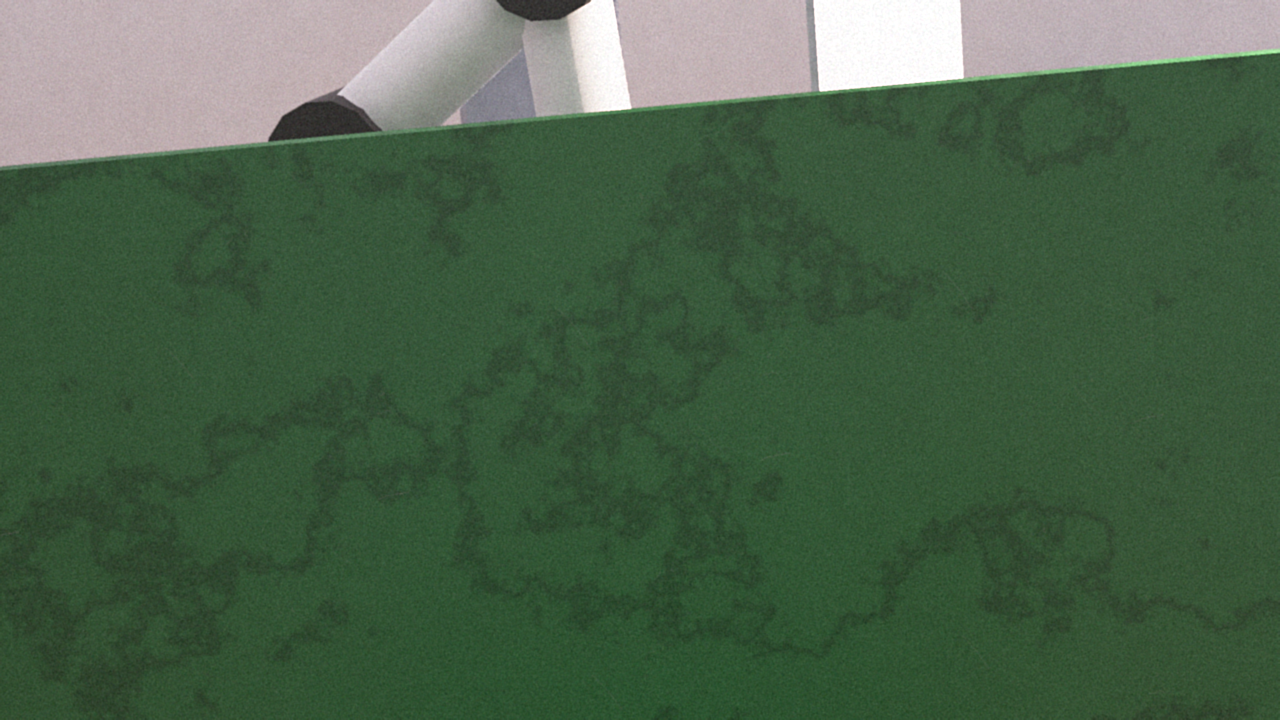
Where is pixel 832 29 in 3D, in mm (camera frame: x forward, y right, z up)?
(1693, 148, 255)

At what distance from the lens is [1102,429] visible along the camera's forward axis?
1.421 metres

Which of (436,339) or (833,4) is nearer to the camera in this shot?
(436,339)

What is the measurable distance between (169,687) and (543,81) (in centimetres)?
55.5

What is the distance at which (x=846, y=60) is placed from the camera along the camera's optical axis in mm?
1714

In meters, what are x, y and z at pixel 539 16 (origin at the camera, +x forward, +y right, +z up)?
(1.653, -0.076, 0.258)

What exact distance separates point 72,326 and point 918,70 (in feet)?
2.517

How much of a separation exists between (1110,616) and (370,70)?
710 millimetres

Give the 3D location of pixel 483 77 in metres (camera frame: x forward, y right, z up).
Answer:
(1.714, -0.122, 0.220)

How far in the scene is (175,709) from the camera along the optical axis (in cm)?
141.2

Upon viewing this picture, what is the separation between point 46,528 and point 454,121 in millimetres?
3883

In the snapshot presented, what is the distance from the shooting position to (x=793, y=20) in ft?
17.298

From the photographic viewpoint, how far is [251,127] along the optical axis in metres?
5.134

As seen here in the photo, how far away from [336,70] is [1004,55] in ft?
5.307

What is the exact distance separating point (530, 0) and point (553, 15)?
0.021 m

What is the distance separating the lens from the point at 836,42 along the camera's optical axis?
1700 mm

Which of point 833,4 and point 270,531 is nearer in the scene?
point 270,531

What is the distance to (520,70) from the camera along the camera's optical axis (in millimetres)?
1953

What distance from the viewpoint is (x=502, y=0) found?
1.655 meters

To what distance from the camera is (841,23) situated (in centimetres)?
170.4
